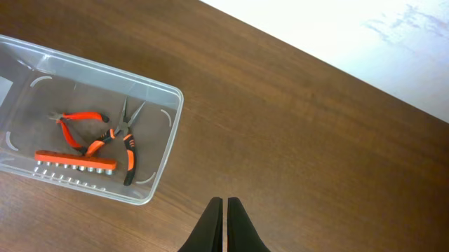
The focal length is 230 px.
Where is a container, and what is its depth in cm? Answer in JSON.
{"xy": [52, 81], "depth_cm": 43.6}
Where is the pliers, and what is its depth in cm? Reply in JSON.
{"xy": [125, 122], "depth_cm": 43.6}
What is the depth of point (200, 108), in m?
0.464
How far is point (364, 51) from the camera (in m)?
0.452
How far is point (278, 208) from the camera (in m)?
0.443
